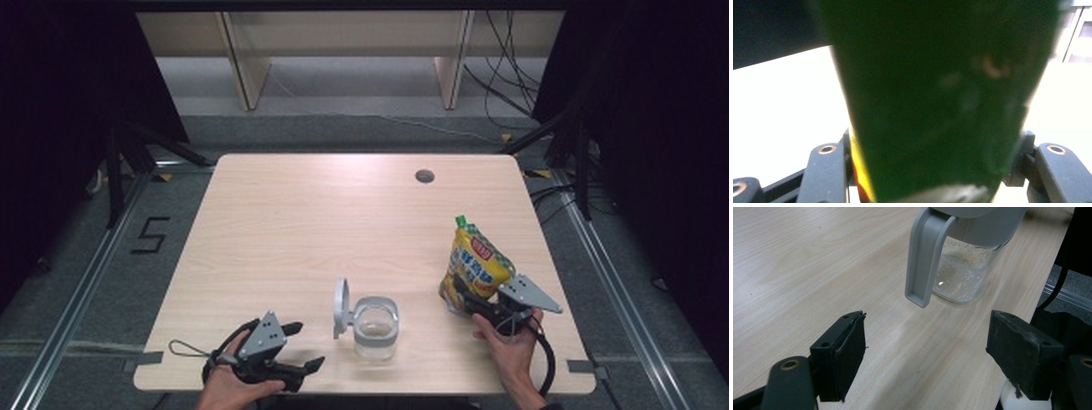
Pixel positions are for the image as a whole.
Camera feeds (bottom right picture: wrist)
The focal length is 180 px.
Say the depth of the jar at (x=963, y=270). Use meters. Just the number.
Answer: 0.157
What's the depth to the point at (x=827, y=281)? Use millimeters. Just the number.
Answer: 198
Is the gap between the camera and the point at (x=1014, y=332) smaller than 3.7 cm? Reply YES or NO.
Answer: NO
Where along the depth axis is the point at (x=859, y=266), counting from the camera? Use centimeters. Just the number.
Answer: 21.6
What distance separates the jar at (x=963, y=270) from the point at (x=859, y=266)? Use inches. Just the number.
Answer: 4.8
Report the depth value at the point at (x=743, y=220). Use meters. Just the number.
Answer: 0.261
